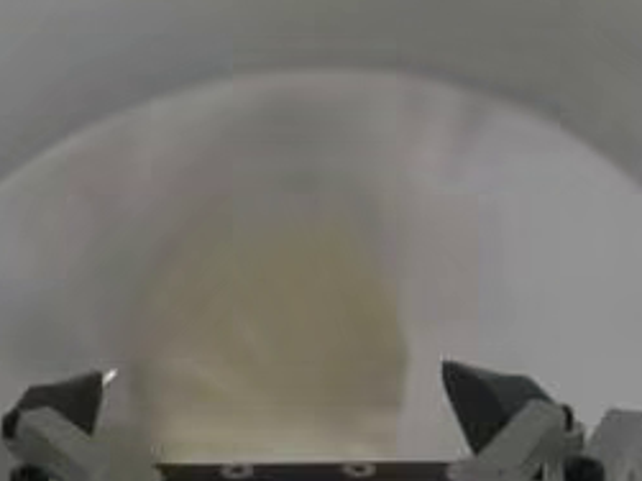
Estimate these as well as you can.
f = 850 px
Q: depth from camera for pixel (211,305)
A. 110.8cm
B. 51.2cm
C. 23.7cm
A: C
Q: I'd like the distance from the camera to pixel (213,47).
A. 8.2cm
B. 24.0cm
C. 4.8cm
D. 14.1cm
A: B
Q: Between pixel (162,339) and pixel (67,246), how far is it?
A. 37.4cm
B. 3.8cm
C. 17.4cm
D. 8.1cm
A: B
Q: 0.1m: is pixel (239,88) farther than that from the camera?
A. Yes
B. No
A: A
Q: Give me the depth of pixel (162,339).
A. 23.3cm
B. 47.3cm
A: A
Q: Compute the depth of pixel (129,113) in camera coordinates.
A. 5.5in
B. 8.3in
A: B
